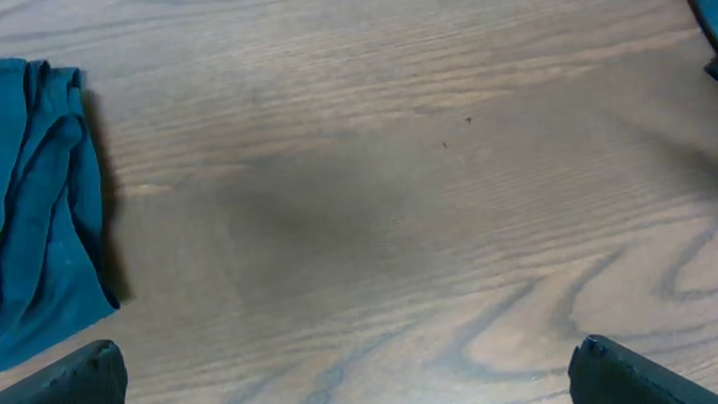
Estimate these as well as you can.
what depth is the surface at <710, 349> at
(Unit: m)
It's roughly 0.38 m from the lens.
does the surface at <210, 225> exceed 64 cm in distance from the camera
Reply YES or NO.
NO
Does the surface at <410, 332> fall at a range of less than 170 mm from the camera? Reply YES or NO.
NO
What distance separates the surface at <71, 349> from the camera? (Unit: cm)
38 cm, roughly.
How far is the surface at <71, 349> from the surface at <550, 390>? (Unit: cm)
Best guess: 38 cm.
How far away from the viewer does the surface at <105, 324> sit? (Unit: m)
That's 0.38 m.
